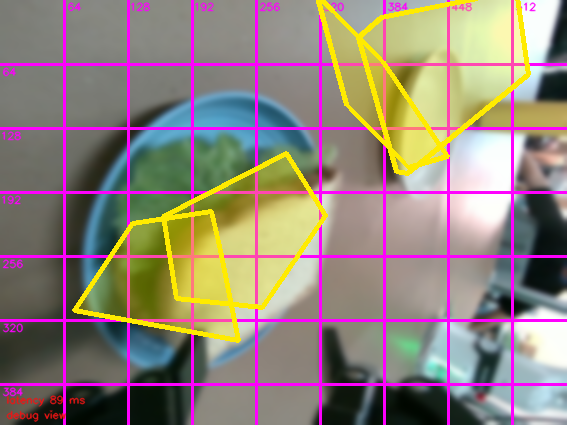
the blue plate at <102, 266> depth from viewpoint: 195 millimeters
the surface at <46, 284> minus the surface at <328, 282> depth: -230 millimeters
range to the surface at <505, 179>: 1139 millimeters
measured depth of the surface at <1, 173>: 162 millimeters
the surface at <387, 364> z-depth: 673 millimeters
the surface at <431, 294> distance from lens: 799 millimeters
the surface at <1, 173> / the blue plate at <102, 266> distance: 66 millimeters
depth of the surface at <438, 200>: 652 millimeters
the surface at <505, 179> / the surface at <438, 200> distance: 665 millimeters
